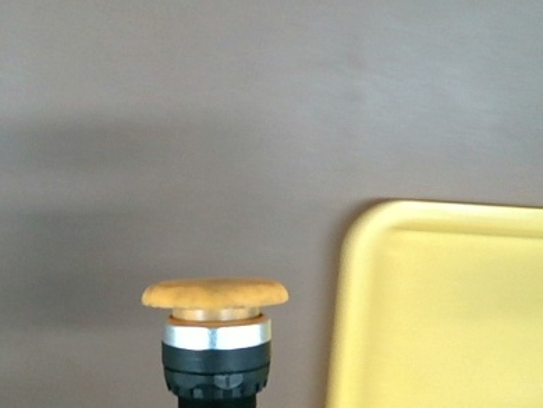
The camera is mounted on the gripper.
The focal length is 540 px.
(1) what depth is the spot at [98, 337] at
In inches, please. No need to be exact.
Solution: 15 in
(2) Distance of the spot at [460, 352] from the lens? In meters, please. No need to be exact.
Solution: 0.38 m
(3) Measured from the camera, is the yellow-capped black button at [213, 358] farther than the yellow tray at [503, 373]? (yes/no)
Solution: no
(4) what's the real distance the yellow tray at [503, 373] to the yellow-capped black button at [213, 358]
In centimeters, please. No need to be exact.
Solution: 33 cm
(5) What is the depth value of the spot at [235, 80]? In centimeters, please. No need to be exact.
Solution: 35 cm
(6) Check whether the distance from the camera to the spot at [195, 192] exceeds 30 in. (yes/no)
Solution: no
